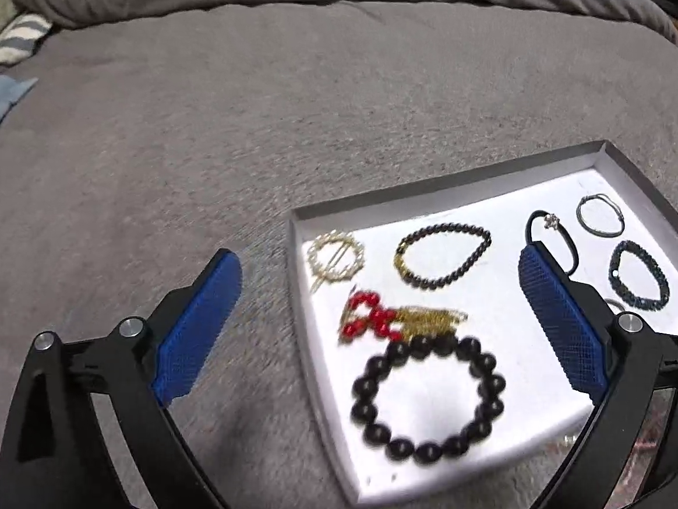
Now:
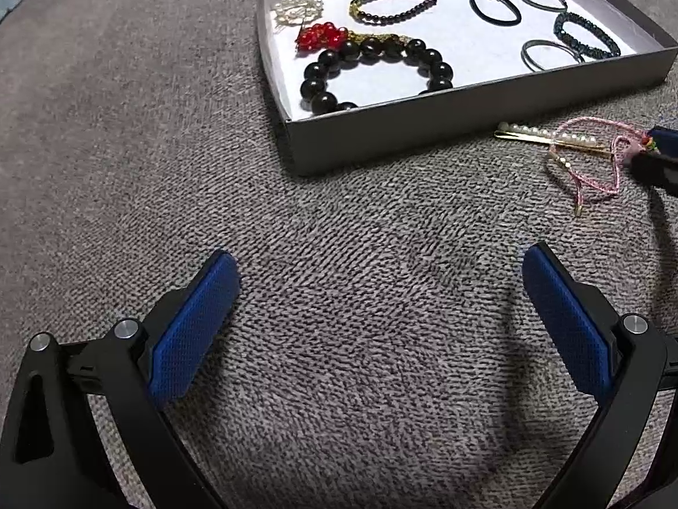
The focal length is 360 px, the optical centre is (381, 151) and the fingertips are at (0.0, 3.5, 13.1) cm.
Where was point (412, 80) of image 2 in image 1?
[464, 385]
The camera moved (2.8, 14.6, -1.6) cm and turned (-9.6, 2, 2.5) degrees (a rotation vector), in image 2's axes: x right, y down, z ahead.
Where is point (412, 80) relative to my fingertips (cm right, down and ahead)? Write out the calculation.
Match in image 1: (464, 385)
Lens distortion: too large to triangulate
Depth by eye ≈ 21.1 cm
Right of the camera = (x − centre x) × depth / focal length = (412 − 381) × 21.1 / 360 = 1.8 cm
Down from the camera = (y − centre y) × depth / focal length = (80 − 151) × 21.1 / 360 = -4.2 cm
From the fingertips = (right, down, depth) − fingertips = (1.8, -4.2, 21.1) − (0.0, 3.5, 13.1) = (1.8, -7.7, 8.0) cm
If I closed now, would that point be between the fingertips? no
